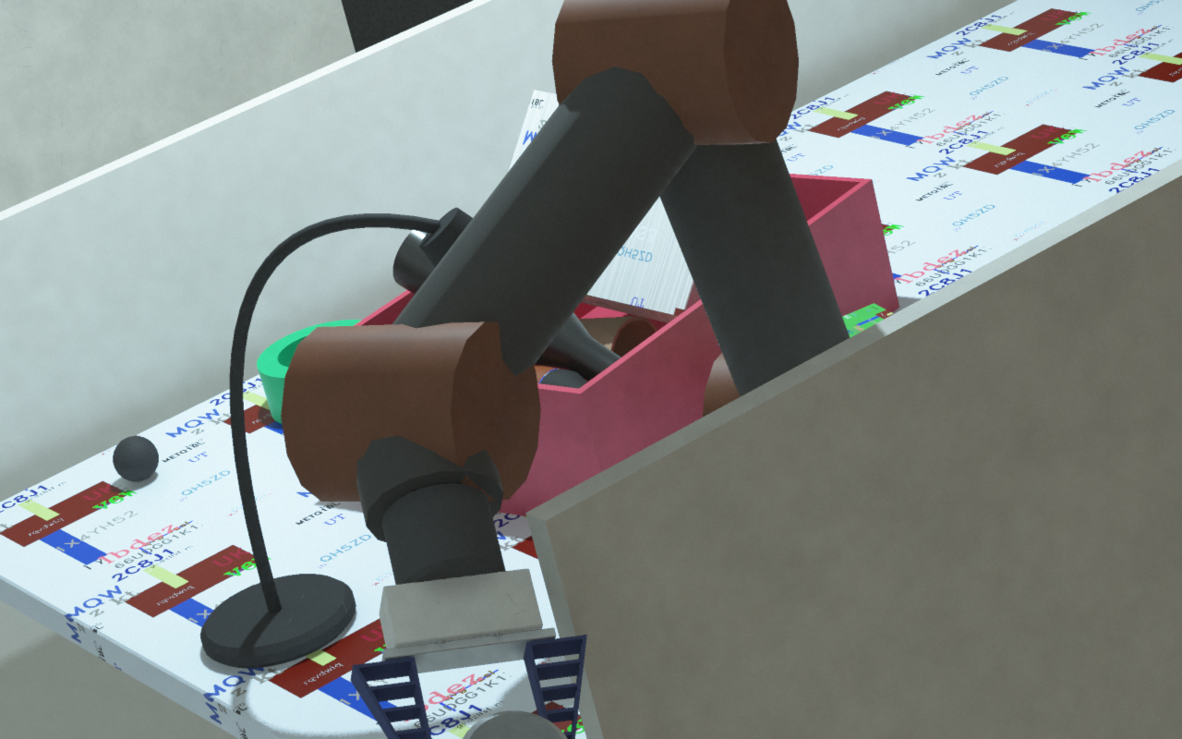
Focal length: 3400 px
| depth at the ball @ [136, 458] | 9.6 ft. |
